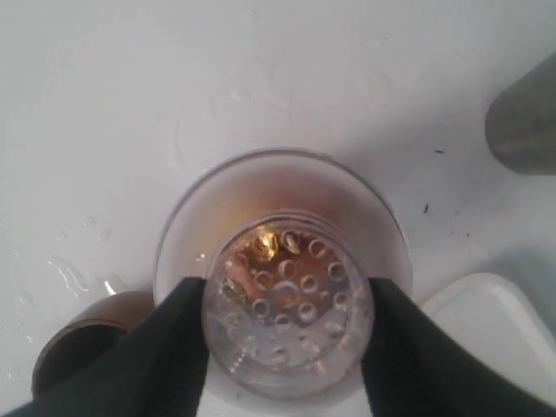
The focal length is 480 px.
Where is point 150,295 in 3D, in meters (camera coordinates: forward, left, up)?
(0.304, 0.078, -0.053)

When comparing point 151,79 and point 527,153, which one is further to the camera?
point 151,79

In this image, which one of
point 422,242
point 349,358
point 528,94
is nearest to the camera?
point 349,358

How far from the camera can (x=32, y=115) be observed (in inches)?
12.89

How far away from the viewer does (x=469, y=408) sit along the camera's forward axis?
0.223ft

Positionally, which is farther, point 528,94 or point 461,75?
point 461,75

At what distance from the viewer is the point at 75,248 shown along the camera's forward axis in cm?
32.2

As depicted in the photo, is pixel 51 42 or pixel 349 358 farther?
pixel 51 42

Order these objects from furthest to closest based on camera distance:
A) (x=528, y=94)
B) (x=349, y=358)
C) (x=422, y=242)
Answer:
(x=422, y=242)
(x=528, y=94)
(x=349, y=358)

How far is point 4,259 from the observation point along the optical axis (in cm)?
32.5

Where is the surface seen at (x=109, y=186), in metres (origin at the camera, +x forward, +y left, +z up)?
(0.323, 0.112, 0.015)

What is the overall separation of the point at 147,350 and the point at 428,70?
0.286m

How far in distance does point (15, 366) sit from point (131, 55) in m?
0.215

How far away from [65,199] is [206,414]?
0.542ft

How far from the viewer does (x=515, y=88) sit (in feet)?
0.919

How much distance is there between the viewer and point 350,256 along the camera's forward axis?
117 mm

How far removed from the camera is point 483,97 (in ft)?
1.034

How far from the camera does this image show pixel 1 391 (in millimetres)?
322

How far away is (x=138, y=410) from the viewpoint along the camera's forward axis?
7.2 centimetres

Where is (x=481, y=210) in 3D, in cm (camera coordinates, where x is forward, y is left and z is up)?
(31.3, -13.0, -0.1)

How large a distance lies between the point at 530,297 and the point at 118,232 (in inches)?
10.44

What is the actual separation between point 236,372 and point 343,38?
0.260 metres

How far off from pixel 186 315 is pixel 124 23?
28.4cm
